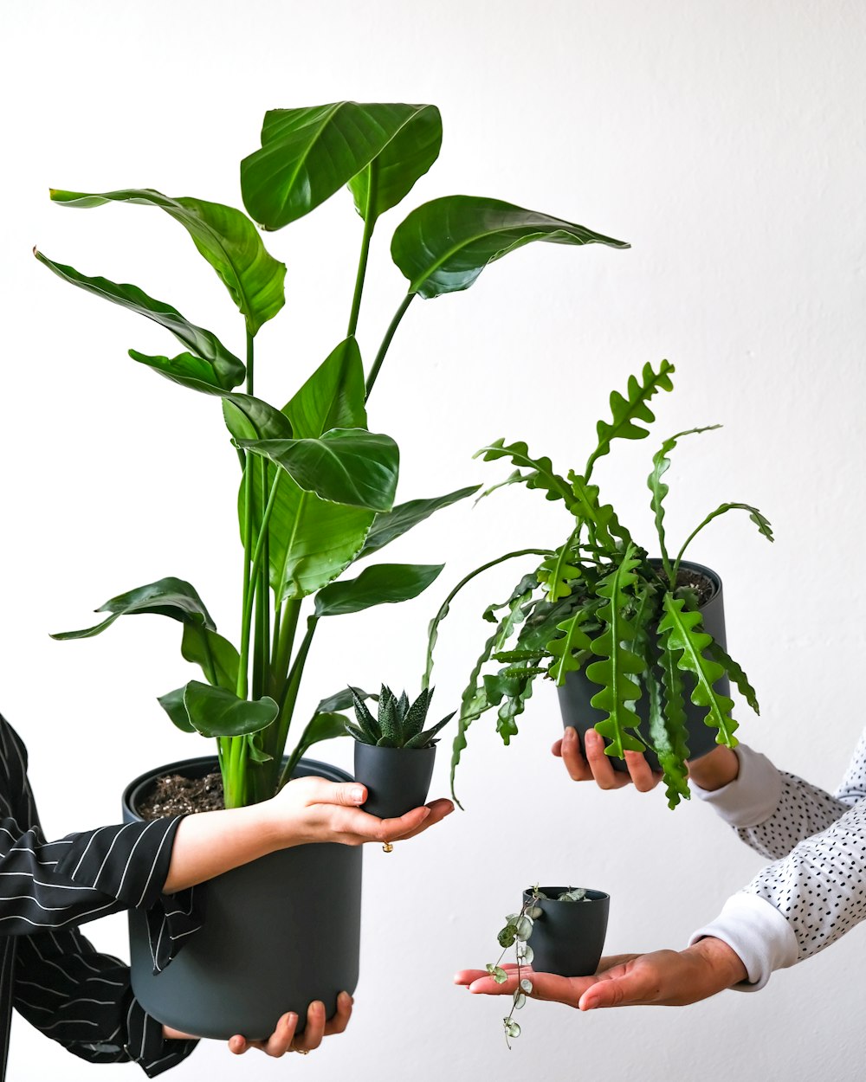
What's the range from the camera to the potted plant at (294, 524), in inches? 41.0 inches
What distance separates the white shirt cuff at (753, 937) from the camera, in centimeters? 103.4 centimeters
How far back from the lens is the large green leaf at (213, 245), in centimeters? 100.8 centimeters
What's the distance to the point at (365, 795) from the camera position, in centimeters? 95.0 centimeters
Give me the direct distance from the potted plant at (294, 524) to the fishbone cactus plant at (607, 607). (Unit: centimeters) 20.8 centimeters
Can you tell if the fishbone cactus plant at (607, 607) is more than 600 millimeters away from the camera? yes
